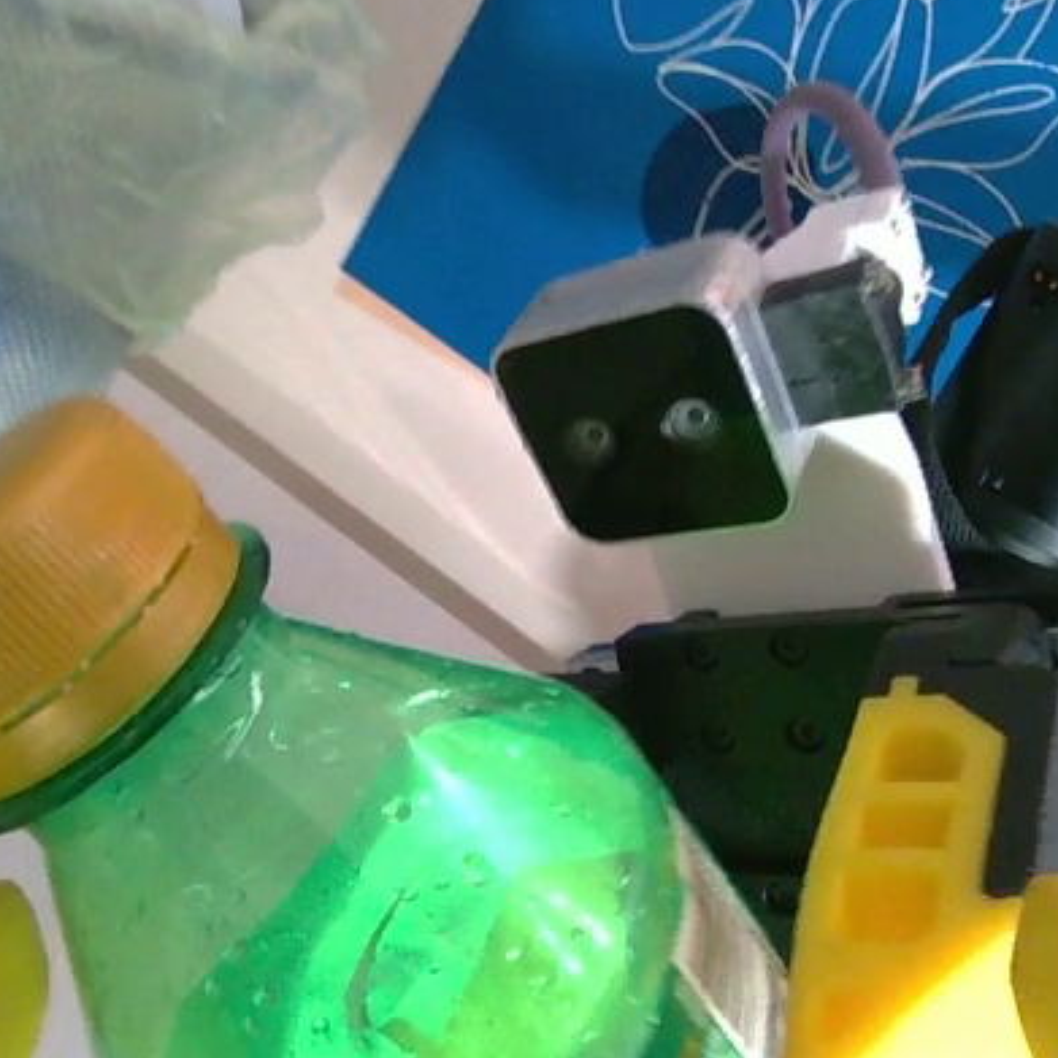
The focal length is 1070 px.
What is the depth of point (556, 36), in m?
0.672
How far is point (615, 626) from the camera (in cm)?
75.5
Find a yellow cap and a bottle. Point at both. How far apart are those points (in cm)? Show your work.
Yellow cap: pixel (33, 596), depth ~ 7.1 cm
Bottle: pixel (401, 932), depth ~ 8.5 cm
Gap in the image plane ~ 3.6 cm
Depth gap = 8.5 - 7.1 = 1.4 cm
Distance = sqrt(gap in the image plane**2 + depth gap**2) = sqrt(3.6**2 + 1.4**2) = 3.9 cm
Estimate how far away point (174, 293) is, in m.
0.312
